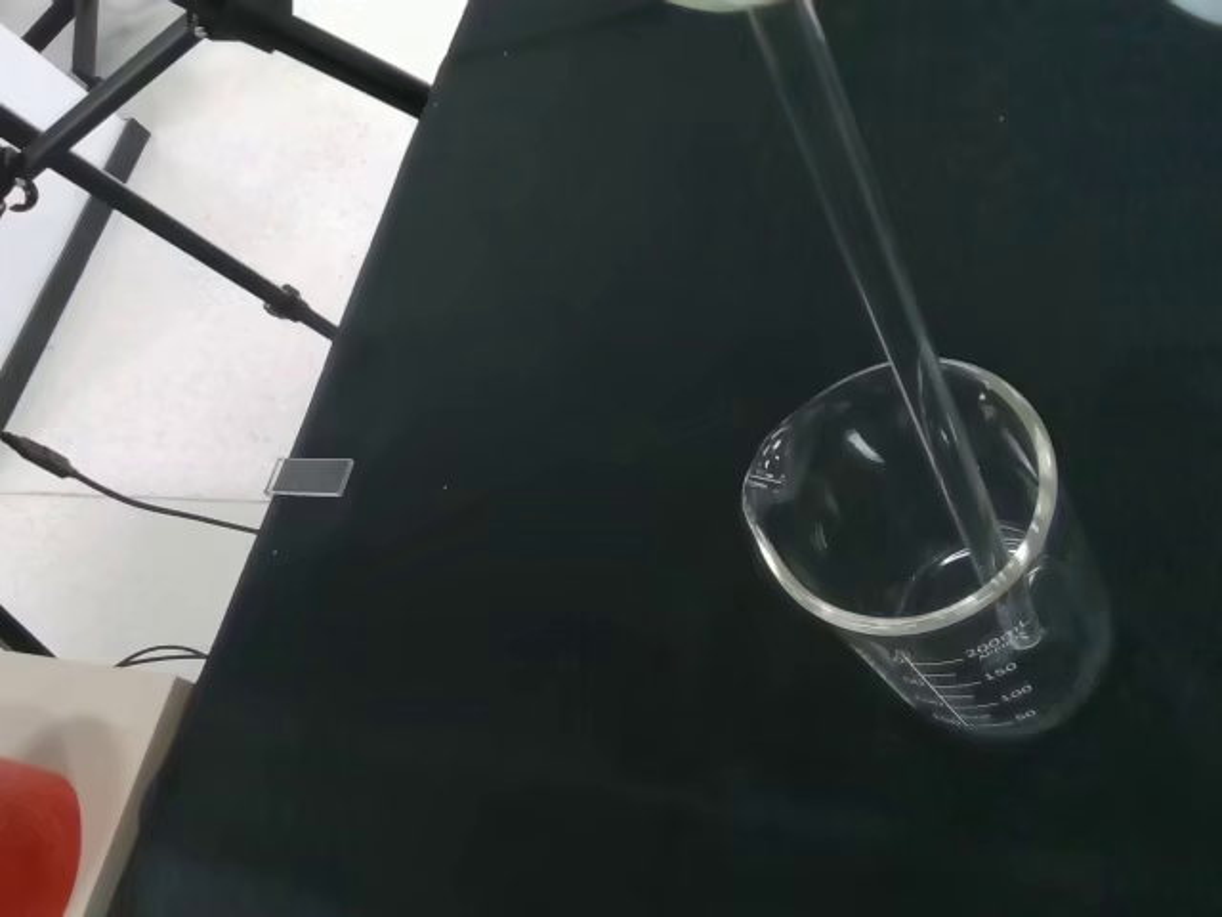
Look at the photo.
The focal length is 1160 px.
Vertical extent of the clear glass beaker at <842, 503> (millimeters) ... 100
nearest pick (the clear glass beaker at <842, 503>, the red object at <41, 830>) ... clear glass beaker
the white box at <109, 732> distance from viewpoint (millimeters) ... 506
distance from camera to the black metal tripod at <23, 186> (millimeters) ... 656
